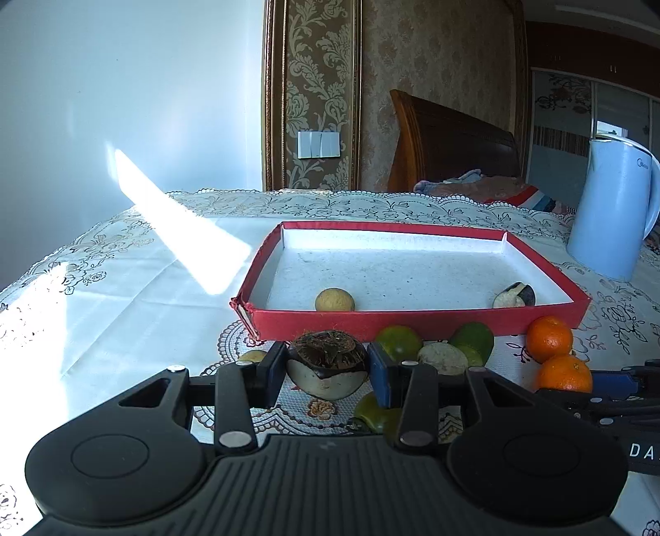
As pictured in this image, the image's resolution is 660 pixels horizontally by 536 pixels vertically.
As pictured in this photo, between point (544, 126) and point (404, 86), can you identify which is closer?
point (404, 86)

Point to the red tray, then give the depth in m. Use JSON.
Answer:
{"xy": [412, 320], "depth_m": 0.210}

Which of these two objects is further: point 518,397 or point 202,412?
point 202,412

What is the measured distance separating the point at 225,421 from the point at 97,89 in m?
0.90

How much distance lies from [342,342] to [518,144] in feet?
10.38

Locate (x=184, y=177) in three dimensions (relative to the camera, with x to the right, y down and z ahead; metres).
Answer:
(-0.407, -0.280, 0.796)

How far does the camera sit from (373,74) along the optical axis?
106.5 centimetres

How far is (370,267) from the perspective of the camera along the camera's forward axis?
0.34 meters

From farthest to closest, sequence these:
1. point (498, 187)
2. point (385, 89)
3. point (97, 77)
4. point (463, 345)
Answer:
point (498, 187) > point (385, 89) > point (97, 77) > point (463, 345)

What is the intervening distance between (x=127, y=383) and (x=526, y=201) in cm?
182.6

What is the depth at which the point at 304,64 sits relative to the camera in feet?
2.68

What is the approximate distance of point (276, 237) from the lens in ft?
1.15

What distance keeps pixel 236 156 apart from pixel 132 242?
1.759ft

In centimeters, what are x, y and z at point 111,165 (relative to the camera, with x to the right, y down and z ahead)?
(-57.9, -29.5, 64.8)

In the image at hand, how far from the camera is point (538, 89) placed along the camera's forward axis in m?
2.46

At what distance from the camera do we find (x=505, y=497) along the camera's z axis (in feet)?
0.12

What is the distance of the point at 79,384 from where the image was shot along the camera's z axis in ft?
0.53

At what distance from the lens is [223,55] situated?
0.69m
